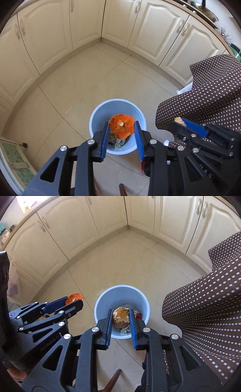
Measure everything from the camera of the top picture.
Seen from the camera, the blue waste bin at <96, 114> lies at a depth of 39.4 centimeters.
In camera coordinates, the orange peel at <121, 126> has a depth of 11.9 centimeters.
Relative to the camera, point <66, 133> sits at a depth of 52.8 centimeters.
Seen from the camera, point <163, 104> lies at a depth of 37.0 centimeters.
